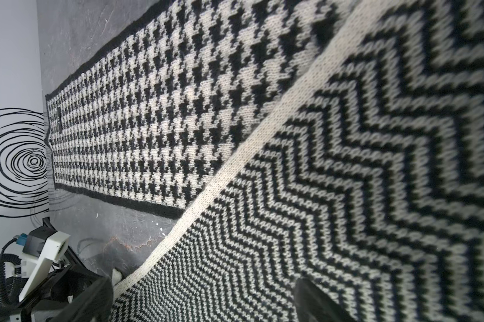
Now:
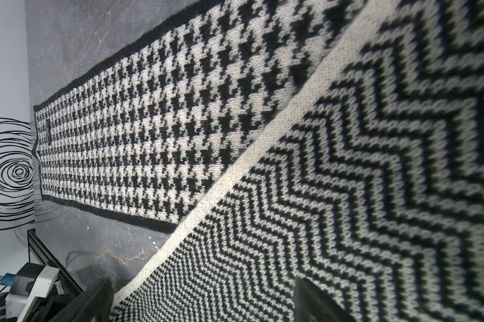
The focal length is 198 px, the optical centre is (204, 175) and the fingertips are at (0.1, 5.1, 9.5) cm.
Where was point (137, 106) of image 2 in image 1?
[143, 86]
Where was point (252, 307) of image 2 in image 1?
[264, 297]
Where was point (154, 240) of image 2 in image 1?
[161, 226]
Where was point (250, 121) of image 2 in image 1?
[265, 92]
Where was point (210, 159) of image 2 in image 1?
[219, 138]
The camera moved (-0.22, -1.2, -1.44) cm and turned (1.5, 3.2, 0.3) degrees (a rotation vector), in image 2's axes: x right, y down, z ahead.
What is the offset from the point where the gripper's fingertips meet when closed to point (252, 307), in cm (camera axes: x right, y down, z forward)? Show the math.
In image 1: (264, 297)
Lens distortion: small
Corrected for the turn = (264, 297) rotated by (-1.5, -3.2, -0.3) degrees = (254, 302)
Disparity in y = 302 − 307 = -5 px, too small to triangulate
Depth ≈ 17.8 cm
Right of the camera ≈ 4.4 cm
Down from the camera ≈ 11.0 cm
From the fingertips = (right, down, depth) − fingertips = (4.4, 11.0, 17.8) − (0.1, 5.1, 9.5) = (4.3, 5.9, 8.3) cm
Between the fingers? no
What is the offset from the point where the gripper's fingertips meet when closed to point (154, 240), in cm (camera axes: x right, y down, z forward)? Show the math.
In image 1: (161, 226)
Lens distortion: small
Corrected for the turn = (161, 226) rotated by (-1.5, -3.2, -0.3) degrees = (149, 233)
Disparity in y = 233 − 240 = -7 px, too small to triangulate
Depth ≈ 25.6 cm
Right of the camera ≈ -6.5 cm
Down from the camera ≈ 7.8 cm
From the fingertips = (right, down, depth) − fingertips = (-6.5, 7.8, 25.6) − (0.1, 5.1, 9.5) = (-6.6, 2.7, 16.1) cm
Between the fingers? no
